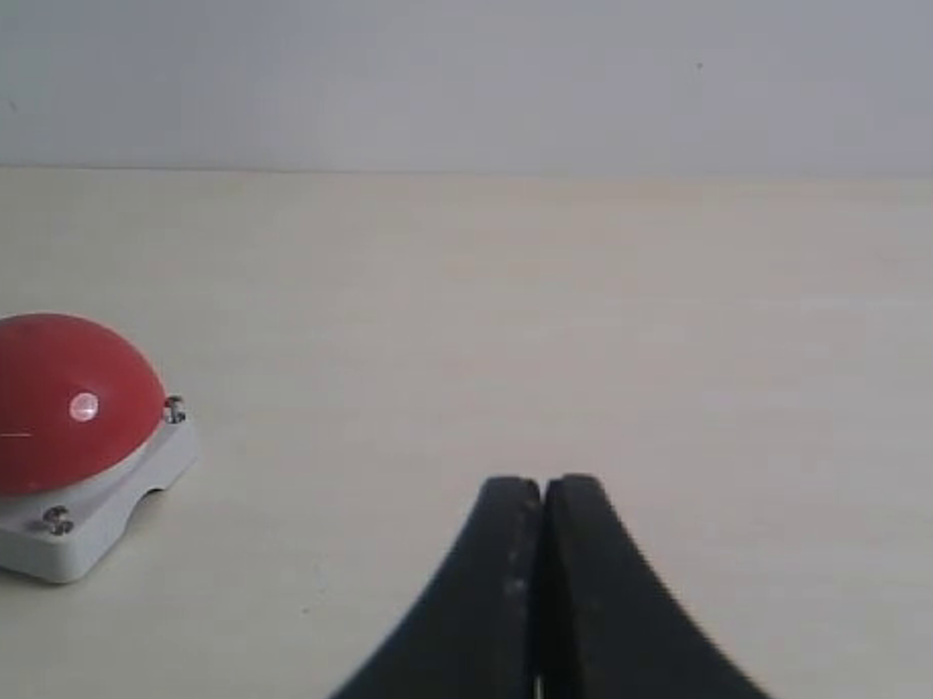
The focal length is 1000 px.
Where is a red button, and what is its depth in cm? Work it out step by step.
Pixel: (39, 400)
Edges: (33, 314), (33, 492)
Size in the image = 492 - 314 = 178 px
Real size ≈ 6.6 cm
Distance from the camera = focal length · real size / size in the image = 1000 · 6.6 / 178 = 37.1 cm
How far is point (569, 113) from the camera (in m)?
0.681
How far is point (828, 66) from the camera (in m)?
0.665
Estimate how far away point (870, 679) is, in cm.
34.3
